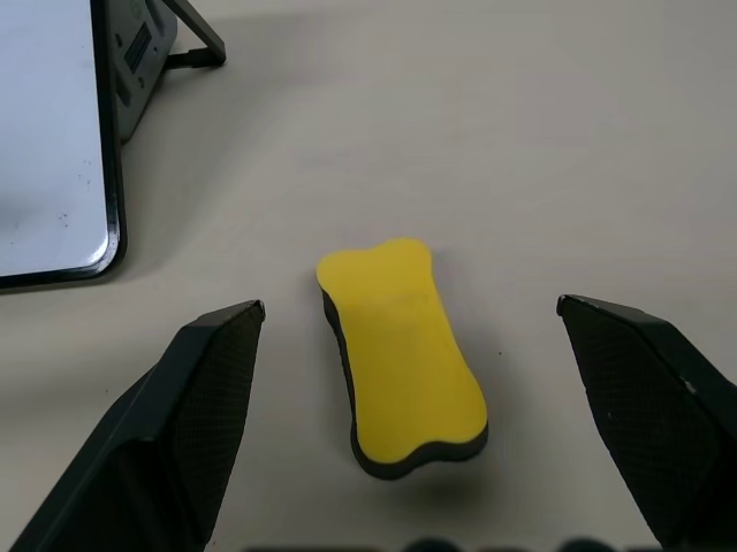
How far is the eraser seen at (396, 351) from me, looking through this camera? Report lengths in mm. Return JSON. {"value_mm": 128}
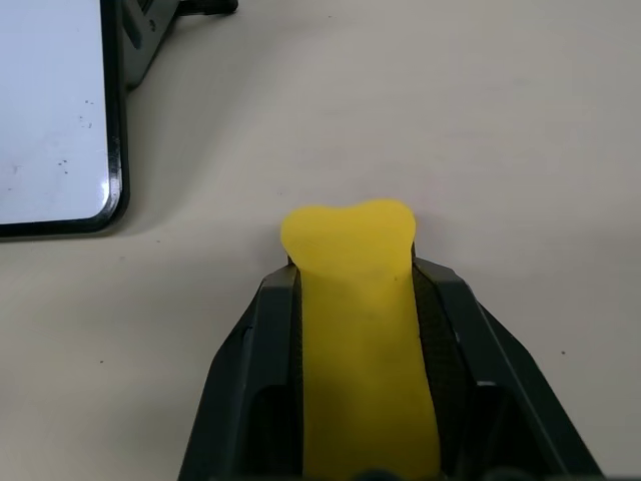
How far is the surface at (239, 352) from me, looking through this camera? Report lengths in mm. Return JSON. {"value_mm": 67}
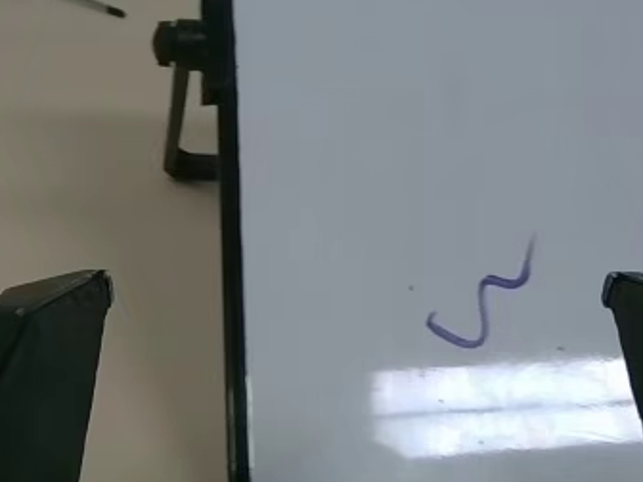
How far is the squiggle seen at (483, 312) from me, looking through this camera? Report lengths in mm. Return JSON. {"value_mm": 210}
